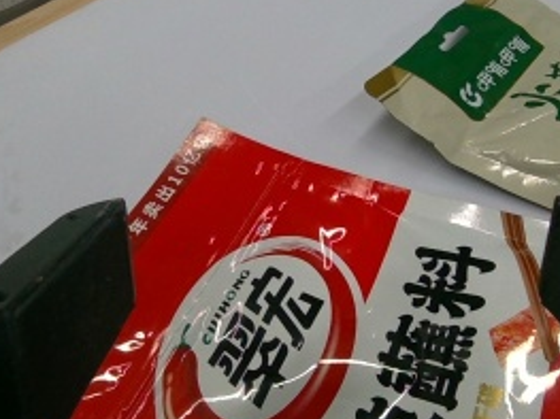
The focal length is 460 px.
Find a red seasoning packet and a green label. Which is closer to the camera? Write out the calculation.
Red seasoning packet: at (337, 324), depth ≈ 15.7 cm
Green label: at (475, 54), depth ≈ 22.4 cm
Compare the depths: 15.7 < 22.4
Answer: red seasoning packet
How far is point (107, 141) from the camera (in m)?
0.248
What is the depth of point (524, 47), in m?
0.234
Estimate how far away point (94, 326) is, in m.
0.079
